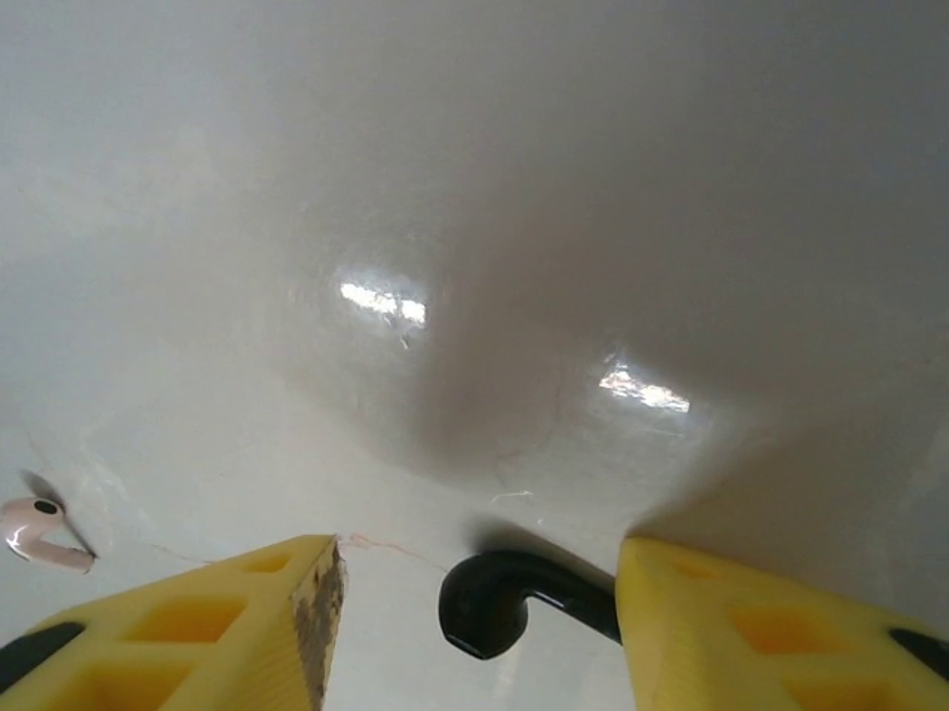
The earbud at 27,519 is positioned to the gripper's left.
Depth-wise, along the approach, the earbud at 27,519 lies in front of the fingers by 0.060m.
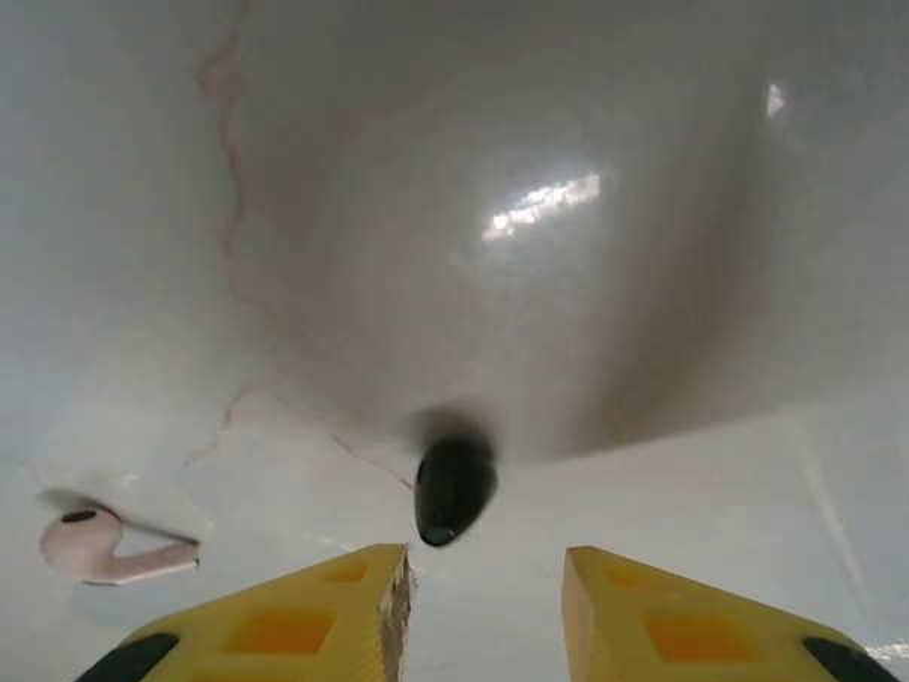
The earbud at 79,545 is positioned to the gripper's left.
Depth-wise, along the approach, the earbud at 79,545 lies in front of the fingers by 0.028m.
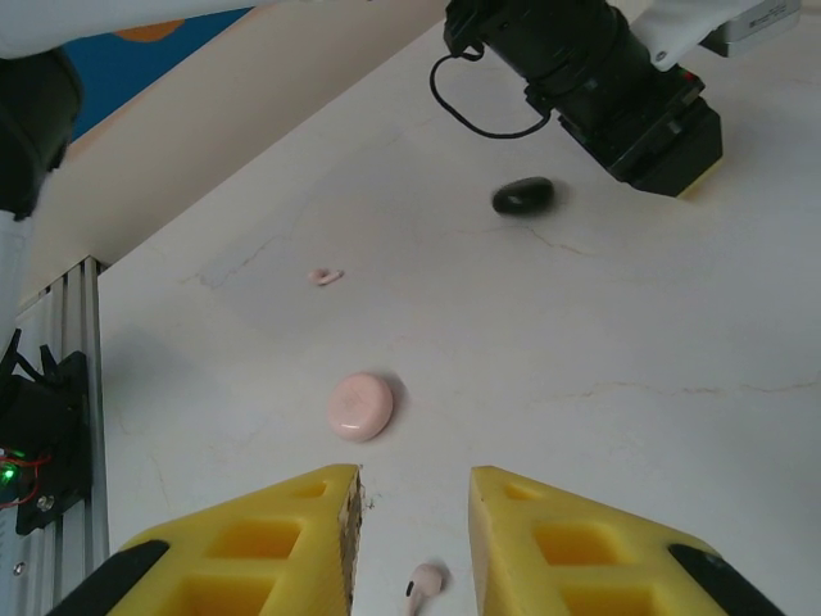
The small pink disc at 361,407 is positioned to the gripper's left.
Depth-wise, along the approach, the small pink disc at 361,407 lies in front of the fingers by 0.204m.
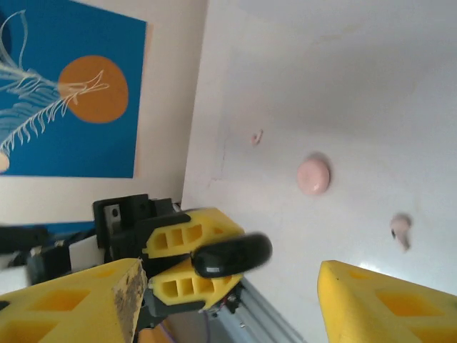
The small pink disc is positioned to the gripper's right.
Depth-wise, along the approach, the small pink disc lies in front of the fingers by 0.254m.
